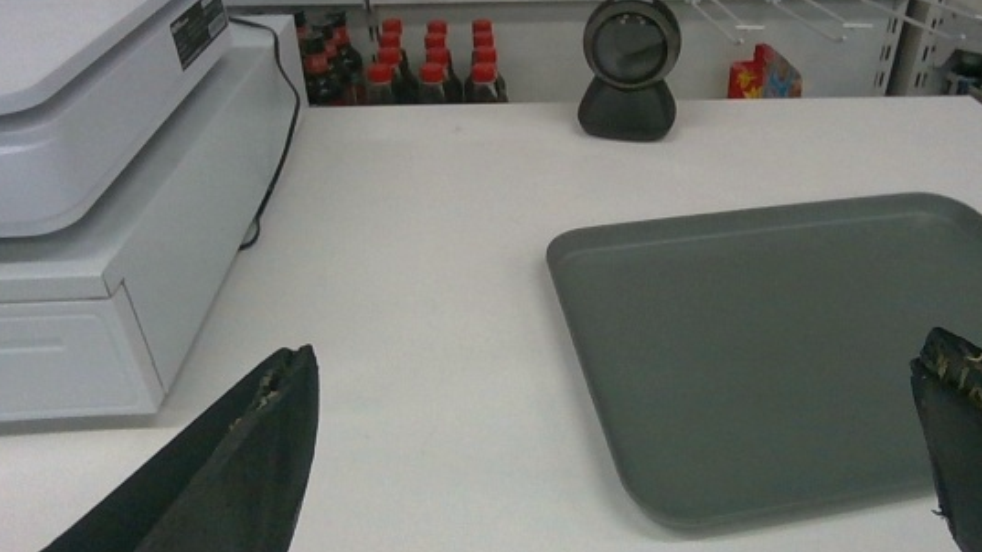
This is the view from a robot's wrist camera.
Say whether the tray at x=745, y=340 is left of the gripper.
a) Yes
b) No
b
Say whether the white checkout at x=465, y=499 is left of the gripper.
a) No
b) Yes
b
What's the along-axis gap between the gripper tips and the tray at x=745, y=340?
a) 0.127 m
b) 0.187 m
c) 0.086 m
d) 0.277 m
d
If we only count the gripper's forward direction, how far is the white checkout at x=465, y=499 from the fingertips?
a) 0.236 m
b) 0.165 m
b
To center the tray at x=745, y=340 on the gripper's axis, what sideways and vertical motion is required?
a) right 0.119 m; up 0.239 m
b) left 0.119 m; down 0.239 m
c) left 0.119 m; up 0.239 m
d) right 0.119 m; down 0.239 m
d
